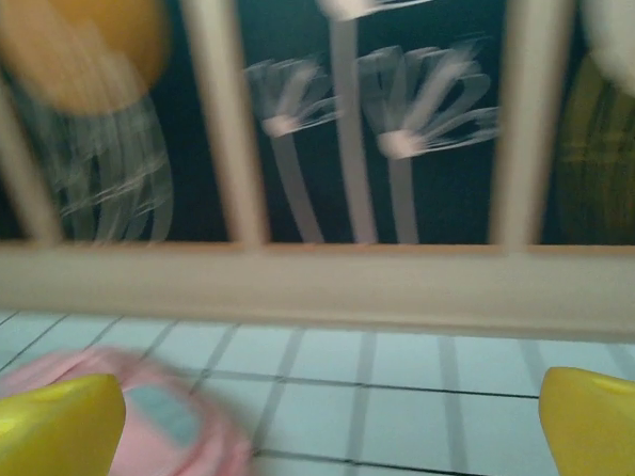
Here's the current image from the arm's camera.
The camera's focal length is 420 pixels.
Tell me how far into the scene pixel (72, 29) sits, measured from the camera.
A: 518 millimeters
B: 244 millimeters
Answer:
A
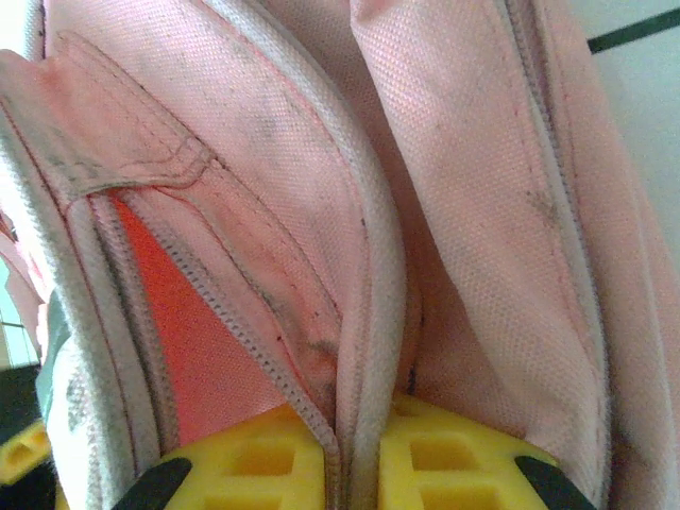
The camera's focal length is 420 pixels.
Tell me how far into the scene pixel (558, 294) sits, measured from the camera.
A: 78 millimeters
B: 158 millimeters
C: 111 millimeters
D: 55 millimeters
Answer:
A
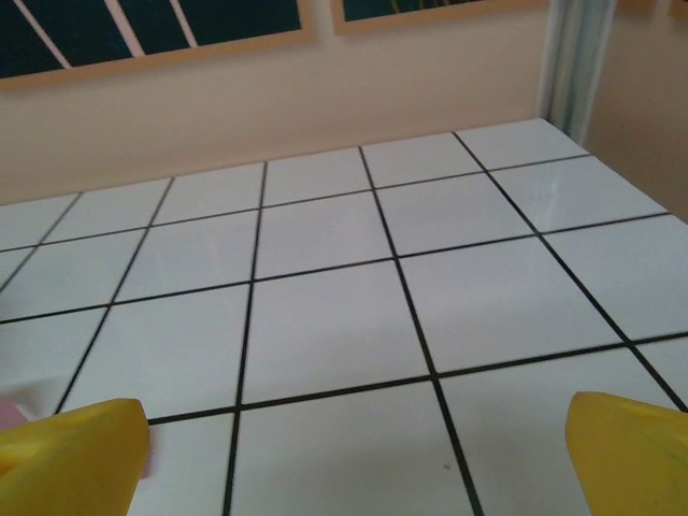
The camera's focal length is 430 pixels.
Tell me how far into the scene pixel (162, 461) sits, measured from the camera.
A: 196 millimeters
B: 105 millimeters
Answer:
A
